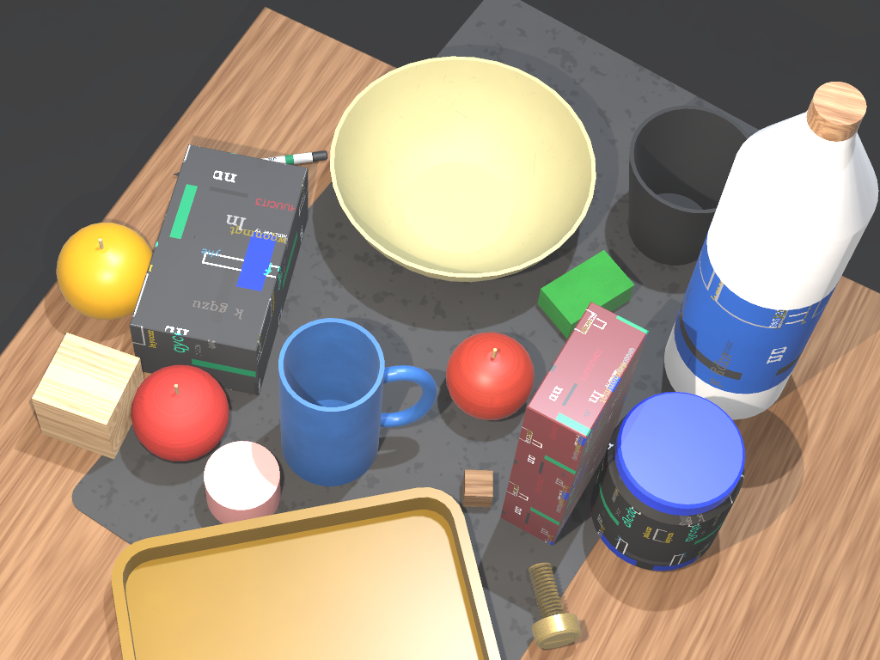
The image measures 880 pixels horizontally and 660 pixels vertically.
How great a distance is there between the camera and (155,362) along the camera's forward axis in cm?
120.0

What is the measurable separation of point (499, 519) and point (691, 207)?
0.293 metres

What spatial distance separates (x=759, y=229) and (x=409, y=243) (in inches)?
12.59

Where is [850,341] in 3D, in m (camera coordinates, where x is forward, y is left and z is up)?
(1.266, -0.296, -0.008)

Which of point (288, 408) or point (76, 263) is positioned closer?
point (288, 408)

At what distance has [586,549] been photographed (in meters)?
1.174

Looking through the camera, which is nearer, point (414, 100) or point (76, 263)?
point (76, 263)

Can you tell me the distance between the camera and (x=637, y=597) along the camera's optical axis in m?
1.161

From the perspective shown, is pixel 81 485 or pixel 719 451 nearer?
pixel 719 451

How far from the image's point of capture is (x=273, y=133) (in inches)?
52.08

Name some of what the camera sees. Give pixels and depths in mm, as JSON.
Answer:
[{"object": "block", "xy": [88, 395], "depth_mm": 1147}, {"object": "bowl", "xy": [462, 168], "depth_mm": 1312}]

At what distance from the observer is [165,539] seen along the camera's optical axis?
1133 mm

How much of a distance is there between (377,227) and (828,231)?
365mm

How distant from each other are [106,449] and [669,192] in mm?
456

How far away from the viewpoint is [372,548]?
1.161m

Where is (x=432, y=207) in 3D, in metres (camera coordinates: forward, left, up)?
(1.294, 0.005, 0.090)

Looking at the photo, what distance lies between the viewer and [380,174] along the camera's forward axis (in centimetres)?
129.3

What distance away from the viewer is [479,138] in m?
1.316
